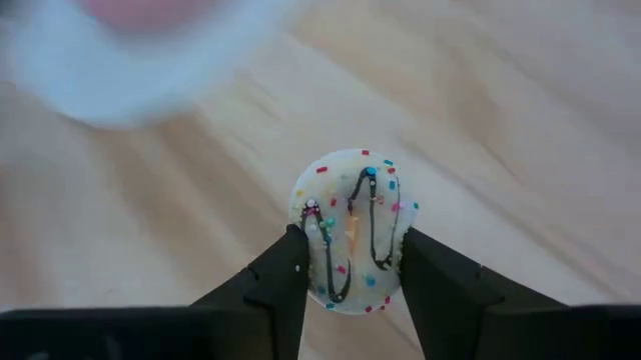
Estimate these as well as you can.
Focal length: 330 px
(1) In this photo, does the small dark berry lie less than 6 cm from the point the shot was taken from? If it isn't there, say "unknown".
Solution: unknown
(2) Where in the image do you see a small white sprinkled donut, and how far from the camera (in cm)? If it isn't there, say "unknown".
Solution: [351, 227], 9.7 cm
(3) Camera-wise, the surface at [28, 208] or the surface at [422, 39], which is closer?
Solution: I'd say the surface at [422, 39].
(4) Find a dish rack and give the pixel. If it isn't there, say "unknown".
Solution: unknown
(5) Work out how far the surface at [422, 94] is from the camera's viewpoint.
Solution: Depth: 18.7 cm.
